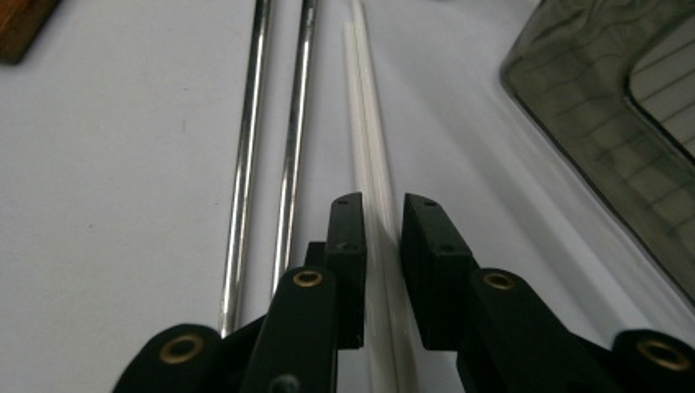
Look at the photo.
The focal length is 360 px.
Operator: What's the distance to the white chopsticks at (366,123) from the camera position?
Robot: 12.6 cm
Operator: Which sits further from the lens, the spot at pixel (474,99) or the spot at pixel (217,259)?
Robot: The spot at pixel (474,99)
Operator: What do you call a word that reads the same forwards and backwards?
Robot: A word like that is called a palindrome.
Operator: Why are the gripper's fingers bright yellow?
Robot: They're black, not yellow.
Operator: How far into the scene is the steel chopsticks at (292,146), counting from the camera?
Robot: 12.1 cm
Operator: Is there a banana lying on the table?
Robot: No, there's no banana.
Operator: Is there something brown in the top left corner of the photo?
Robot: Yes, part of a brown object shows in that corner.
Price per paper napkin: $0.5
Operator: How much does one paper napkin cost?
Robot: One paper napkin costs $0.5.
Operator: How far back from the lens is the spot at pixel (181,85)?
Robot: 12.9 cm
